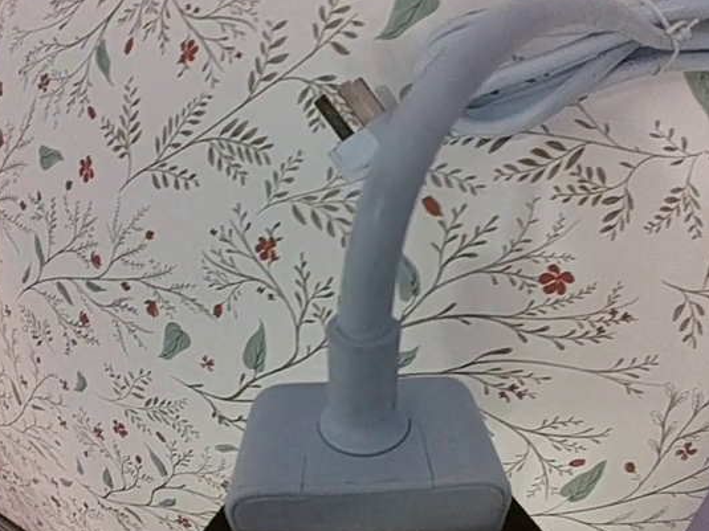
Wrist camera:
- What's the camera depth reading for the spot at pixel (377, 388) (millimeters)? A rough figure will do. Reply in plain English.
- Somewhere near 68 mm.
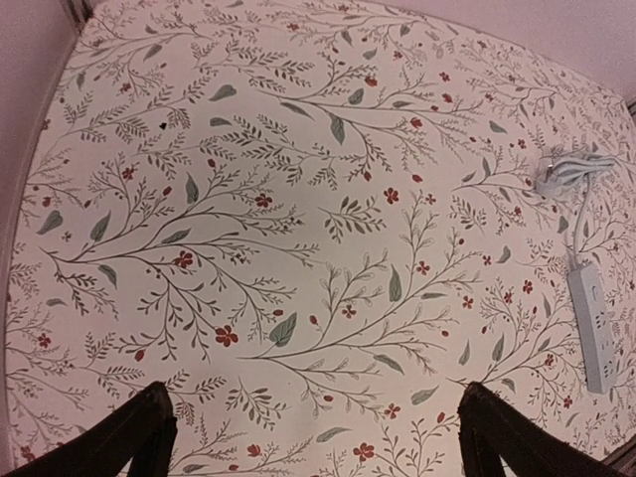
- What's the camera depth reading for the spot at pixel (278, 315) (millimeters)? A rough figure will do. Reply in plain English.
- Somewhere near 285 mm.
